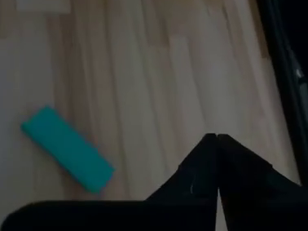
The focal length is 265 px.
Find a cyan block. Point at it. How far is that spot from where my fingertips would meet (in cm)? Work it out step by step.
Where the fingertips would meet: at (217, 145), depth ≈ 10.9 cm
Cyan block: at (67, 149), depth ≈ 20.1 cm
Ahead = object depth - fingertip depth = 20.1 - 10.9 = 9.2 cm
Right of the fingertips ≈ -10.6 cm
Down from the fingertips ≈ 1.9 cm
Total distance = sqrt(ahead^2 + right^2 + down^2) = sqrt(9.2^2 + (-10.6)^2 + 1.9^2) = 14.2 cm
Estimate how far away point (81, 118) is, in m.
0.224
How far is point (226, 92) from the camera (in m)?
0.312
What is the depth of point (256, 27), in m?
0.366
